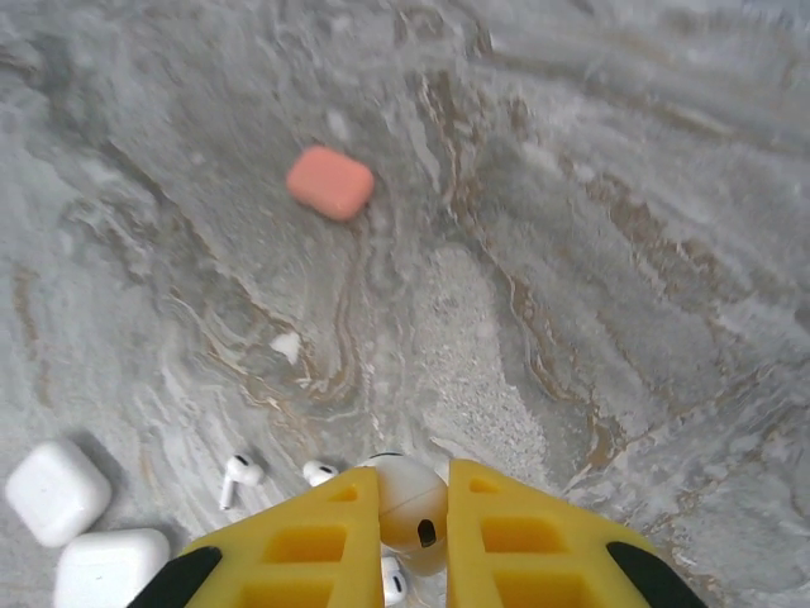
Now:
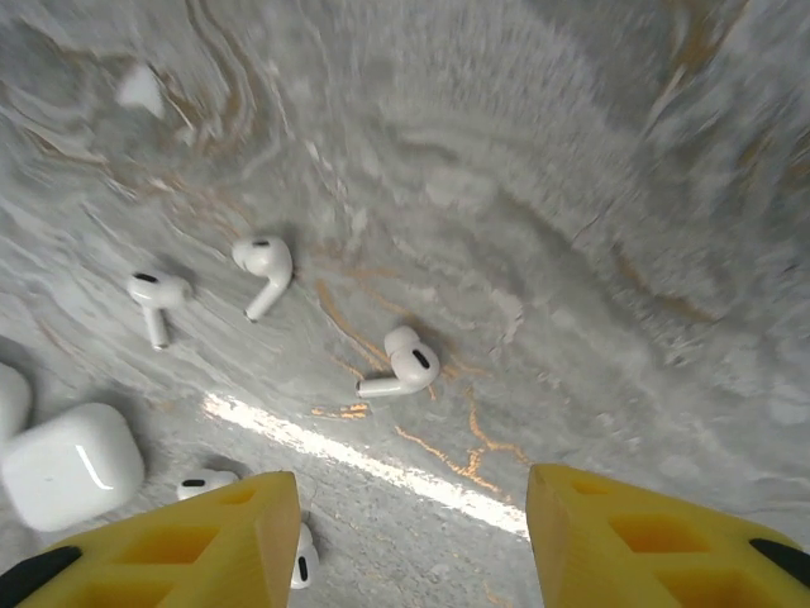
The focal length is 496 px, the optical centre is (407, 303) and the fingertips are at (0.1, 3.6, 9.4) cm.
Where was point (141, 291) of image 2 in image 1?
[235, 467]
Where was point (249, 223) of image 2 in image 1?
[319, 450]
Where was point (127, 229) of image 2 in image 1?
[238, 420]
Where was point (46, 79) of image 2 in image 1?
[234, 314]
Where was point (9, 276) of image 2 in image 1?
[140, 416]
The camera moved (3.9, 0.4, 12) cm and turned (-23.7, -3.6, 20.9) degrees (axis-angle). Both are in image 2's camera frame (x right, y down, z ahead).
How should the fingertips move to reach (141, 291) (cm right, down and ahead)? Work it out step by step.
Match in image 1: (235, 467)
Lens distortion: small
With the camera's turn undone = (235, 467) rotated by (23.7, 3.6, -20.9) degrees = (307, 300)
Shift in x = 307 − 141 = 166 px
Pixels from centre = 307 − 407 = -100 px
Depth = (focal length × move right − pixels from centre × move ahead) ÷ shift = (496 × 3.9 − (-100) × 12) ÷ 166 = (1934.4 − (-1200)) ÷ 166 = 3134.4 ÷ 166 = 18.9 cm
Right of the camera ≈ -10.3 cm
Down from the camera ≈ -0.4 cm
Offset = (right, down, depth) − fingertips = (-10.3, -0.4, 18.9) − (0.1, 3.6, 9.4) = (-10.4, -4.0, 9.5) cm
Between the fingers? no
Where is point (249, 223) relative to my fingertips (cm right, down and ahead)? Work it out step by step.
Match in image 1: (319, 450)
Lens distortion: small
With the camera's turn undone = (319, 450) rotated by (23.7, 3.6, -20.9) degrees = (373, 259)
Shift in x = 373 − 249 = 124 px
Pixels from centre = 373 − 407 = -34 px
Depth = (focal length × move right − pixels from centre × move ahead) ÷ shift = (496 × 3.9 − (-34) × 12) ÷ 124 = (1934.4 − (-408)) ÷ 124 = 2342.4 ÷ 124 = 18.9 cm
Right of the camera = (x − centre x) × depth ÷ focal length = (249 − 407) × 18.9 ÷ 496 = -6.0 cm
Down from the camera = (y − centre y) × depth ÷ focal length = (223 − 303) × 18.9 ÷ 496 = -3.0 cm
Offset = (right, down, depth) − fingertips = (-6.0, -3.0, 18.9) − (0.1, 3.6, 9.4) = (-6.1, -6.6, 9.5) cm
Between the fingers? no
